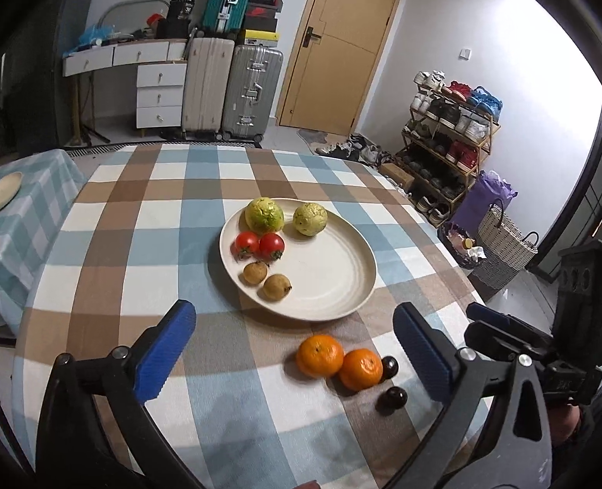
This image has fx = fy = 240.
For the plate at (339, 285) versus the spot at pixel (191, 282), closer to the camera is the spot at pixel (191, 282).
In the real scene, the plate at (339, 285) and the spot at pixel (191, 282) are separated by 0.20 meters, point to point.
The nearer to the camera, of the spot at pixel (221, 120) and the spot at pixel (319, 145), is the spot at pixel (221, 120).
